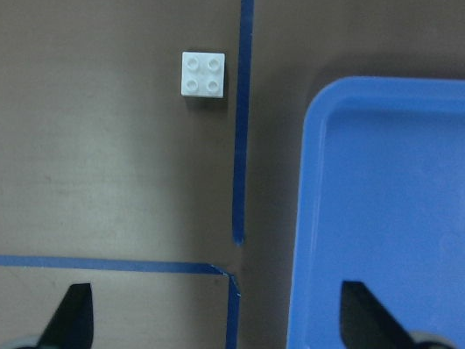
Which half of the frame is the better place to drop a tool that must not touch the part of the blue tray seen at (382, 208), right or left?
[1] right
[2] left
2
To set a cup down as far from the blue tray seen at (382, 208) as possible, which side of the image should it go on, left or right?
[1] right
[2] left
2
